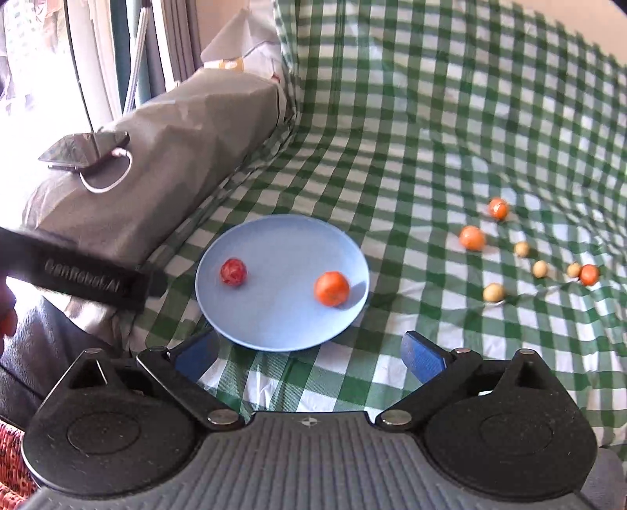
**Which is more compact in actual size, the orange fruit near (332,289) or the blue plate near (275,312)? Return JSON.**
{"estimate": "orange fruit"}

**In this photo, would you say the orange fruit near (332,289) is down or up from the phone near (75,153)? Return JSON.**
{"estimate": "down"}

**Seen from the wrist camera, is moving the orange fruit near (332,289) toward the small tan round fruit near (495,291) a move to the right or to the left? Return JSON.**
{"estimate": "right"}

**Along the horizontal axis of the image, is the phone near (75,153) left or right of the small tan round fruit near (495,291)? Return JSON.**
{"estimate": "left"}

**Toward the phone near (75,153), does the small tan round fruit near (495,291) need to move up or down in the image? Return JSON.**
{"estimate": "up"}

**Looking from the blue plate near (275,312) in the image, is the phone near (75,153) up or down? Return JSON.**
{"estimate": "up"}

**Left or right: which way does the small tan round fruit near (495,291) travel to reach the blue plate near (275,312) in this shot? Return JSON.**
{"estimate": "left"}

